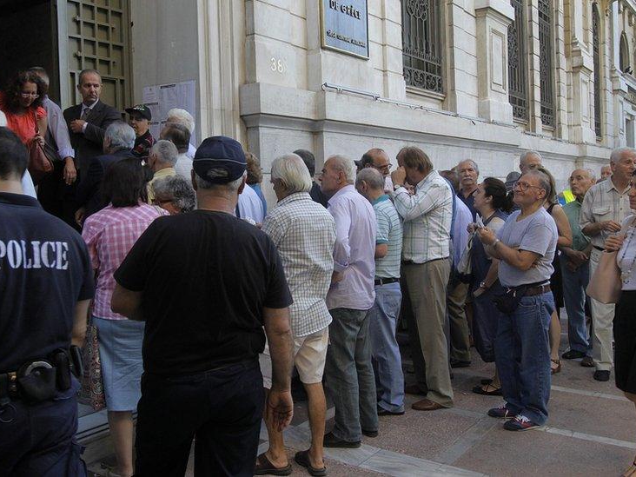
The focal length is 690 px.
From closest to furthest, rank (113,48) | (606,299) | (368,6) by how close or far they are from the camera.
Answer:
(606,299) → (113,48) → (368,6)

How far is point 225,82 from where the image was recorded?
7.26 m

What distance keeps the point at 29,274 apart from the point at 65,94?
14.8 ft

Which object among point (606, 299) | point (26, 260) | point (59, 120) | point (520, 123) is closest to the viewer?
point (26, 260)

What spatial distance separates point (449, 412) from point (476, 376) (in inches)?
49.1

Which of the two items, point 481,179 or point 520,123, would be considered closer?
point 481,179

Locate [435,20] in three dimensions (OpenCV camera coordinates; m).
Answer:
(2.00, -3.72, 11.80)

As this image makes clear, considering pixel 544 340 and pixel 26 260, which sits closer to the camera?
pixel 26 260

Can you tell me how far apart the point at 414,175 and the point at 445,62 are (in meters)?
6.57

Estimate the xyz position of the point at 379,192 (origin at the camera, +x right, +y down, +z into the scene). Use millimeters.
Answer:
(490, -369, 5531)

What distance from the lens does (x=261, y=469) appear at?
4.41 m

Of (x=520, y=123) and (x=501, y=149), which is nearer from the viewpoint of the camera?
(x=501, y=149)

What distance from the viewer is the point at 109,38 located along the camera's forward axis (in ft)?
23.5

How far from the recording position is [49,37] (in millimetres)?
6739

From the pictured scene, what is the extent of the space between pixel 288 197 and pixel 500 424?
2.65 metres

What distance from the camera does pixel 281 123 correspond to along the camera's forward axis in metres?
7.66

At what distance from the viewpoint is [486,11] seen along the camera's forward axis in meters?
12.5

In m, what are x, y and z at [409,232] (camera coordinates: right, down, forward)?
(0.78, -0.05, 5.93)

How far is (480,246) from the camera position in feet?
21.7

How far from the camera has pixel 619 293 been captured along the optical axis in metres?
4.57

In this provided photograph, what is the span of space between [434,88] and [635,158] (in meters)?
5.06

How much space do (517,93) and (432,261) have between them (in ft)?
36.0

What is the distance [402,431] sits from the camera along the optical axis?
525 centimetres
